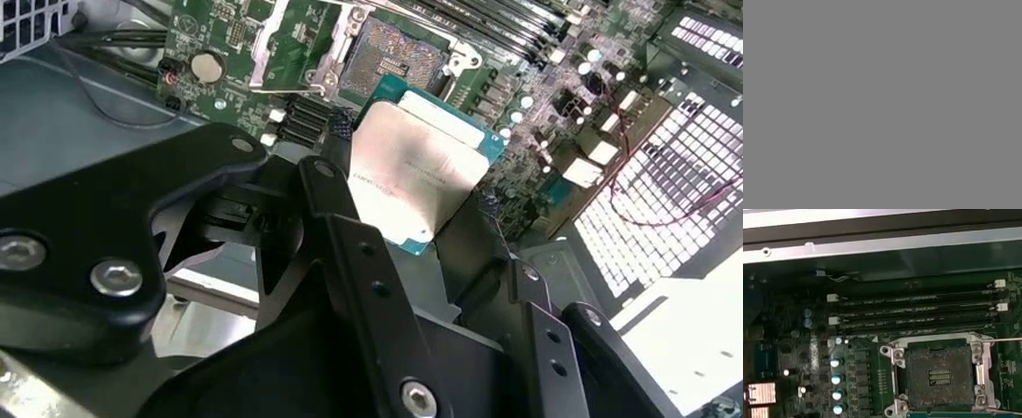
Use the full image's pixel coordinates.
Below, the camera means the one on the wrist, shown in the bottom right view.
Query: Give the depth of point (989, 250) relative to the camera.
[A] 55 cm
[B] 25 cm
Result: [B] 25 cm
Query: Estimate the real-world distance between point (884, 217) and the cpu cover located at (1014, 375).
[A] 9 cm
[B] 20 cm
[C] 6 cm
[D] 13 cm
Result: [B] 20 cm
Query: What's the range from the camera to point (1016, 367)?
[A] 15 cm
[B] 32 cm
Result: [B] 32 cm
Query: Okay, point (786, 252) versus the cpu cover located at (1014, 375): which one's closer to the camera?
[A] the cpu cover located at (1014, 375)
[B] point (786, 252)
Result: [B] point (786, 252)
Query: Taking depth into account, what's the distance between point (989, 250) and point (809, 309)?
[A] 26 cm
[B] 18 cm
[C] 12 cm
[D] 8 cm
Result: [B] 18 cm
